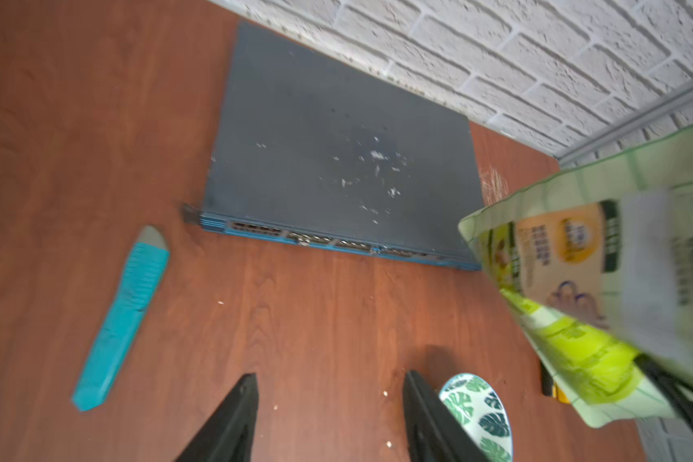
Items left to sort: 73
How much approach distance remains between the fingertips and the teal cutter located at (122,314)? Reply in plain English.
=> That'd be 13.3 cm.
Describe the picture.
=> A gripper is over a brown wood-grain surface with a flat dark device, a teal cutter, a leaf-patterned item and a blurry green and white bag-like object, next to a white brick-patterned wall.
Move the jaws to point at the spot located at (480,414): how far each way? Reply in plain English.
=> Move 19.2 cm right and 27.5 cm down to align with the spot located at (480,414).
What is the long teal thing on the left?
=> It looks like a teal utility cutter.
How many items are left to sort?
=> There are 73 items left to sort.
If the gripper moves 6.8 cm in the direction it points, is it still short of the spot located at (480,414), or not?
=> Yep
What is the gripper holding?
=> Nothing
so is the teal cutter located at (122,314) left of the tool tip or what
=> Yep
